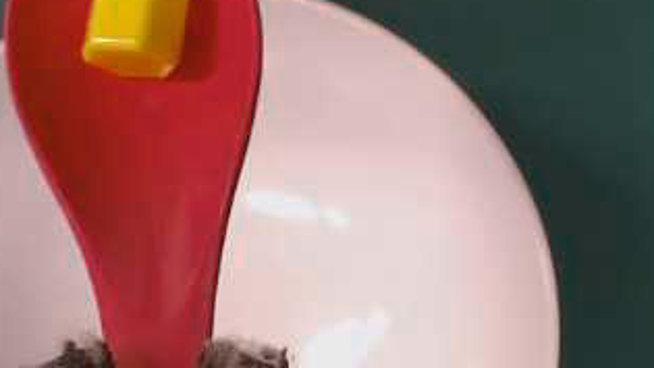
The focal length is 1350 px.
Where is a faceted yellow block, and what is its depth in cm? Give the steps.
Location: (135, 13)
Opposite edges: (93, 8), (185, 21)
Span in the image = sqrt((185 - 93)**2 + (21 - 8)**2) = 93 px
Real span ~ 1.2 cm
Depth = focal length * real span / span in the image = 1350 * 1.2 / 93 = 17.4 cm
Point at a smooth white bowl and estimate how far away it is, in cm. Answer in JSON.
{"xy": [393, 263], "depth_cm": 32.1}
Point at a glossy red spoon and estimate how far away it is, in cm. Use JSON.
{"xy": [142, 156], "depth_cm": 17.1}
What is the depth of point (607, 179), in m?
0.339
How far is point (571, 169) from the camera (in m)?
0.340
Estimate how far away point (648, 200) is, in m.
0.337
